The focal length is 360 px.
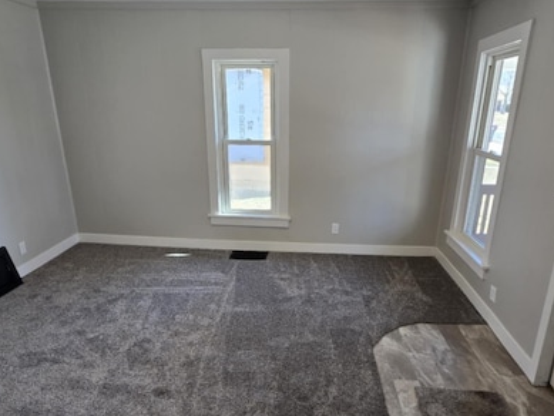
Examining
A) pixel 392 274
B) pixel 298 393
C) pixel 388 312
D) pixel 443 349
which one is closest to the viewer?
pixel 298 393

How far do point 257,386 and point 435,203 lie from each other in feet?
8.71

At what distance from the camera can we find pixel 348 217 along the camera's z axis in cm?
381

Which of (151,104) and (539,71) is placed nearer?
(539,71)

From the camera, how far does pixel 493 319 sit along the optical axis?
100 inches

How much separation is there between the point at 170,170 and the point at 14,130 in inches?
53.9

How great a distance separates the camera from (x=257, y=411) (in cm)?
187

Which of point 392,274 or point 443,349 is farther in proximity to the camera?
point 392,274

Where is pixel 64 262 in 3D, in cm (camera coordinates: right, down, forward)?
(-215, 57, 371)

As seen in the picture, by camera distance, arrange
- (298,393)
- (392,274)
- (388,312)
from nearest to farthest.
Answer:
(298,393)
(388,312)
(392,274)

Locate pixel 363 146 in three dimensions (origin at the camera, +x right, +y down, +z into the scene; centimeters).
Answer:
(88, -61, 361)

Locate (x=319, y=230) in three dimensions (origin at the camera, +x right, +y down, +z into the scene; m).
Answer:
(0.47, 0.25, 3.89)

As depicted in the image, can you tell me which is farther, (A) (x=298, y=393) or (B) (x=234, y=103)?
(B) (x=234, y=103)

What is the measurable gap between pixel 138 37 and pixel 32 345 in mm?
2806

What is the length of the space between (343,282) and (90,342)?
2063 millimetres

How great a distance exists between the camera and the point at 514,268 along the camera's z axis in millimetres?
2301

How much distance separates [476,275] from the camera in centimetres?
285

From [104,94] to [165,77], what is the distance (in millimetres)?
665

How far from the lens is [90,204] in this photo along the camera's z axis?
4.12 meters

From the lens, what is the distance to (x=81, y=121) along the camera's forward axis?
3.85m

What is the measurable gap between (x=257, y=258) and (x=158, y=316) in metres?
1.28

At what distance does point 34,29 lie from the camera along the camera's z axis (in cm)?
360

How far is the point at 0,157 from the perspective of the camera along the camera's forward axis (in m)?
3.23
